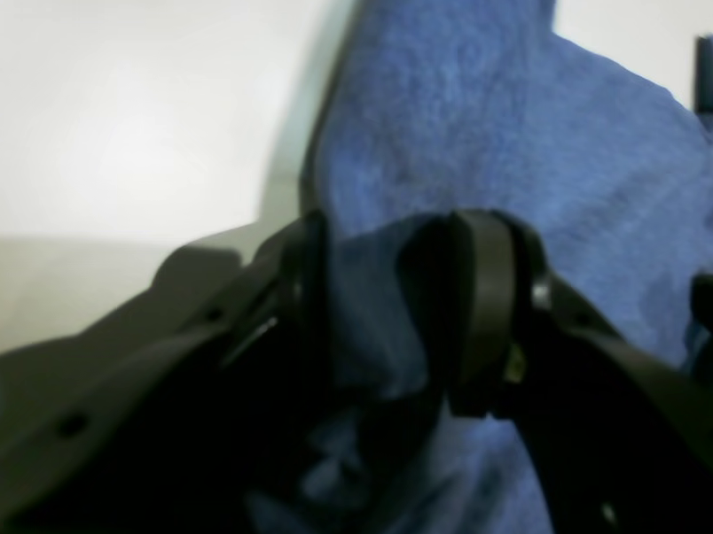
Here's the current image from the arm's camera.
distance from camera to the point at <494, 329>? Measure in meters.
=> 0.088 m.
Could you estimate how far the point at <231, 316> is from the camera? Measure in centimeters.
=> 8.7 cm or so.
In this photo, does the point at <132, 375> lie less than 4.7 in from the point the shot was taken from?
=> Yes.
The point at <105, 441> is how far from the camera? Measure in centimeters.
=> 5.9 cm.
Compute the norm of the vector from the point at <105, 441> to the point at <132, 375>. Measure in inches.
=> Roughly 0.5 in.
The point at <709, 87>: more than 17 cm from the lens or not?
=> Yes.
